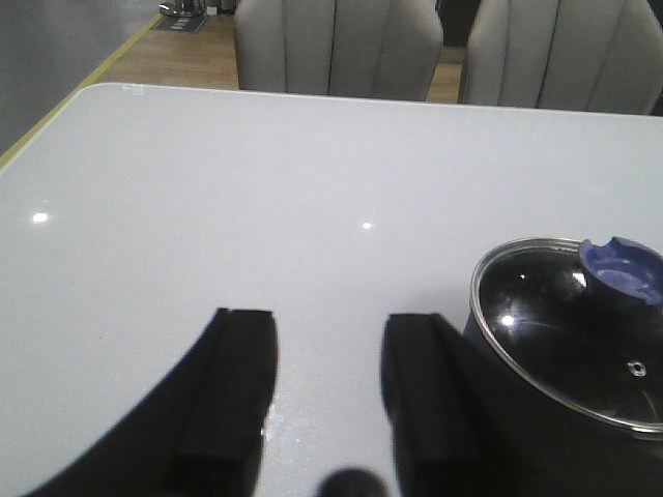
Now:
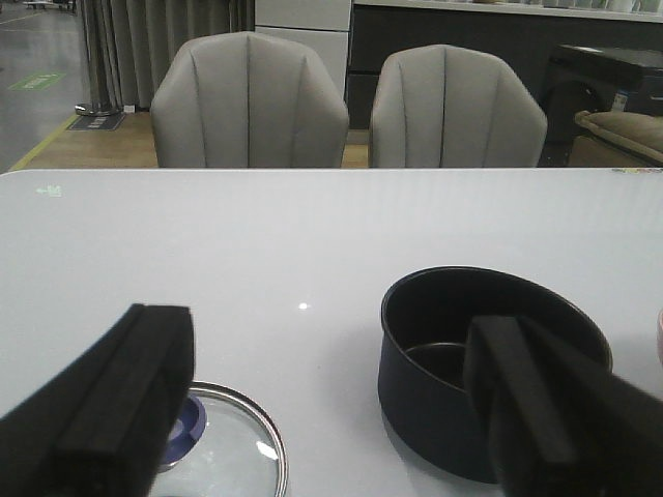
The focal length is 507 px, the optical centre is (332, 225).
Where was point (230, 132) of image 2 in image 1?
[313, 48]
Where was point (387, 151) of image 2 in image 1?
[482, 79]
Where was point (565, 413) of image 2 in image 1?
on the gripper
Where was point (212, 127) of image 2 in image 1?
[295, 43]
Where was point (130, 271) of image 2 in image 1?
[207, 206]
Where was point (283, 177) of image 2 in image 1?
[366, 108]
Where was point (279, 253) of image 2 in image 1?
[357, 198]
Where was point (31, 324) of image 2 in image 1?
[113, 255]
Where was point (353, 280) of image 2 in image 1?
[435, 236]
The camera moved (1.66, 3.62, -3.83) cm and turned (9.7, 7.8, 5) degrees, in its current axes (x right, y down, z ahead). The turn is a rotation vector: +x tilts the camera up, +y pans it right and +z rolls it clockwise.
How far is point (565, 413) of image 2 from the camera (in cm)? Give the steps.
Same point in image 1: it moves with the camera, so can't triangulate
Depth by eye ~ 7.9 cm
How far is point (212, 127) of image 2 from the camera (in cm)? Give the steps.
Same point in image 1: (295, 43)
Lens distortion: small
Corrected for the turn = (295, 43) rotated by (-9.7, -7.8, -5) degrees = (216, 139)
Parallax in y = 139 - 127 = 12 px
Pixels from centre = 139 - 225 = -86 px
Depth = (focal length * move down - pixels from centre * move ahead) / parallax = (507 * 3.62 - (-86) * (-3.83)) / 12 = (1835.34 - 329.38) / 12 = 1505.96 / 12 = 125.5 cm
